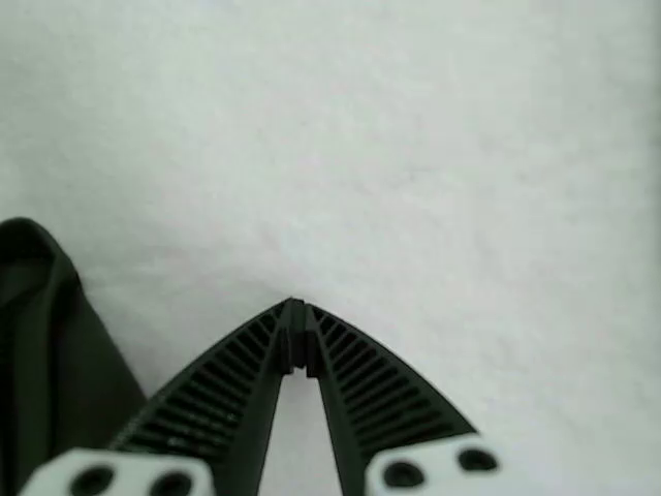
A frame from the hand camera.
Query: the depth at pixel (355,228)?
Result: Approx. 14.1 cm
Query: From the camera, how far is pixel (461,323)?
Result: Approx. 14.1 cm
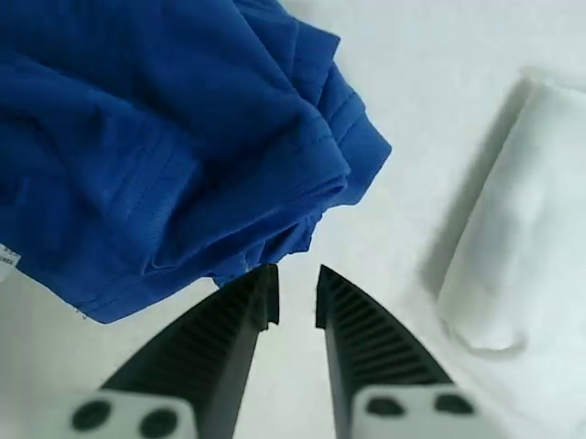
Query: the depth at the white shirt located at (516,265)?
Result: Approx. 16.9 cm
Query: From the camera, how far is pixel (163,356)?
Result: Approx. 9.0 cm
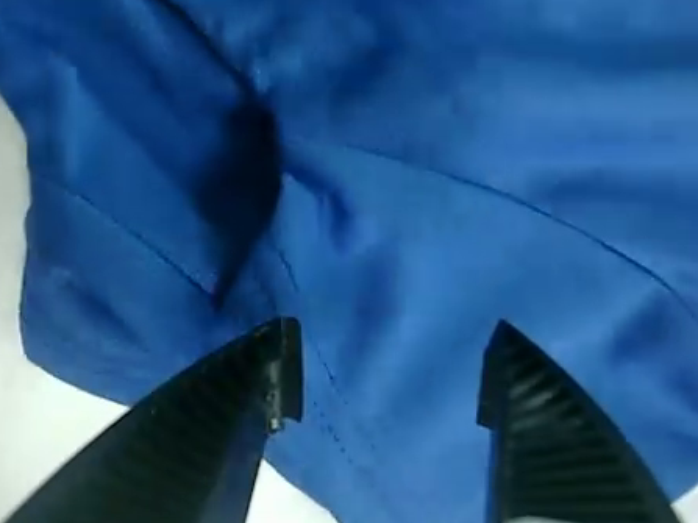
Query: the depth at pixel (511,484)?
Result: Approx. 8.8 cm
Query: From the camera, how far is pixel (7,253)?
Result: Approx. 14.7 cm
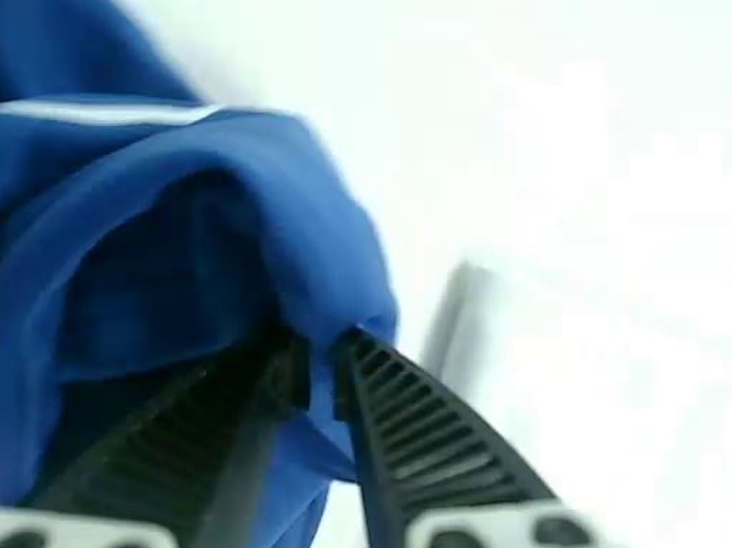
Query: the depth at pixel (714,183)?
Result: Approx. 25.9 cm
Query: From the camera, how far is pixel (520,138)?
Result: Approx. 23.2 cm
